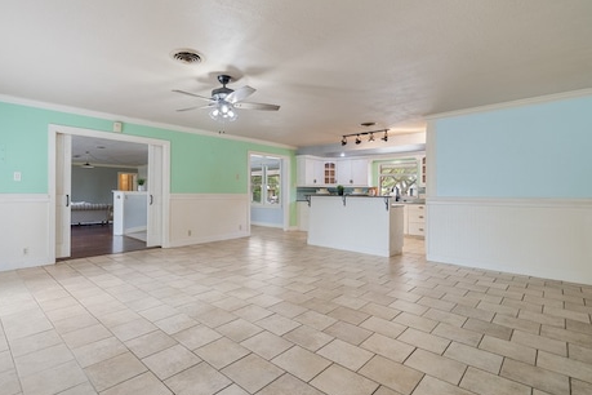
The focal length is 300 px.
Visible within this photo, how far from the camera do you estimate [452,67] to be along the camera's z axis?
3393 mm

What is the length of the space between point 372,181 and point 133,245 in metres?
6.43

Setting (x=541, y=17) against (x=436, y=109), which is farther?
(x=436, y=109)

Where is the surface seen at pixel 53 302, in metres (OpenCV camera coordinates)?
(-2.44, 1.05, 2.68)

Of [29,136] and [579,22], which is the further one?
[29,136]

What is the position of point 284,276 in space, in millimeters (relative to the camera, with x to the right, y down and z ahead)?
(-197, 1036, 3957)

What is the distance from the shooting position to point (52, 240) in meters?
4.09

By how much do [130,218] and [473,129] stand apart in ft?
24.2

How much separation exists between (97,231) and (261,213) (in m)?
4.83

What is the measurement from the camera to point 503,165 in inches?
189

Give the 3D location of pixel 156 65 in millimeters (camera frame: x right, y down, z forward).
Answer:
(-1439, -1343, 2922)

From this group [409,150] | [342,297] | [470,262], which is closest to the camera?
[342,297]

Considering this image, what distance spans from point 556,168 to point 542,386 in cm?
349

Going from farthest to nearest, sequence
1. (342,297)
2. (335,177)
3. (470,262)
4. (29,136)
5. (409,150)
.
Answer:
(335,177)
(409,150)
(470,262)
(29,136)
(342,297)

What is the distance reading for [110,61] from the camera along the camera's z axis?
278cm

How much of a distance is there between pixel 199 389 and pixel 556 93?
17.2ft

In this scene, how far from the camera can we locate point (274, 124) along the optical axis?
585cm

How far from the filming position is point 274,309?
2.84 m

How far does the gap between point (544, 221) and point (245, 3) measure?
462 cm

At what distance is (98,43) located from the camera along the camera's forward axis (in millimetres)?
2426

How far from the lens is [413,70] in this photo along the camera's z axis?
341 centimetres

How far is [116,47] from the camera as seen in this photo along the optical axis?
8.25 feet

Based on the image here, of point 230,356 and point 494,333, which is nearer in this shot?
point 230,356
